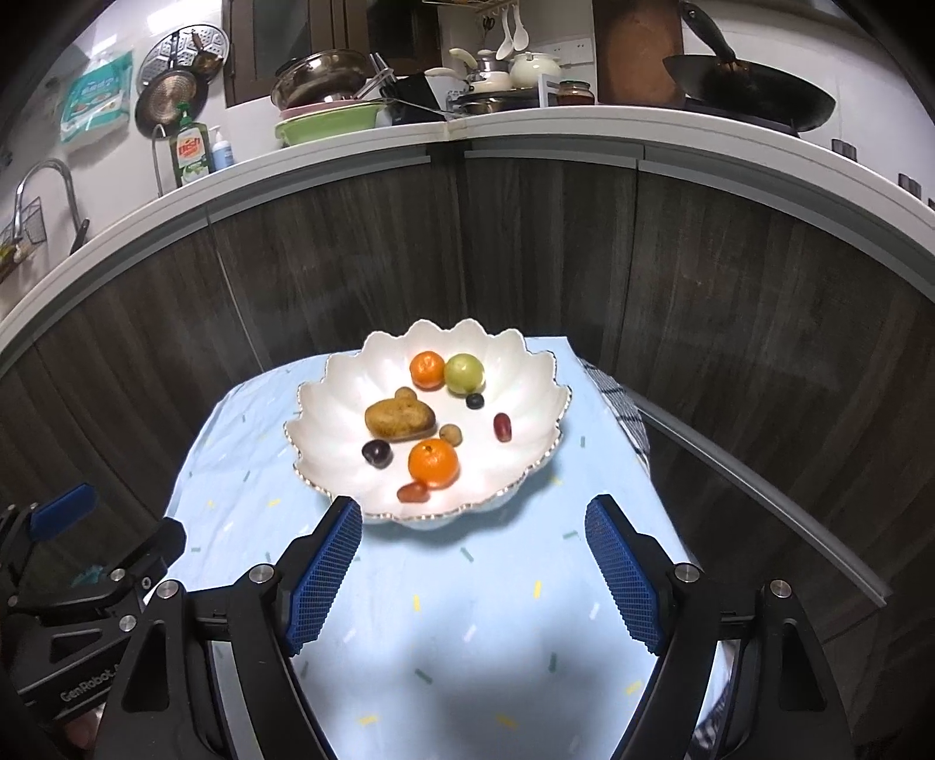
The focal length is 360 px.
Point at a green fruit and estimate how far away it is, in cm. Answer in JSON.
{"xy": [462, 370], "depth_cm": 41.1}
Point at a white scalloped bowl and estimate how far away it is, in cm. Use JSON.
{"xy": [329, 431], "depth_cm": 37.9}
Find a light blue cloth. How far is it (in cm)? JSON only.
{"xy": [478, 637], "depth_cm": 23.0}
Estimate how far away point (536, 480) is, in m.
0.34
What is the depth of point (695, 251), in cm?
31.9
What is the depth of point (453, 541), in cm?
30.1
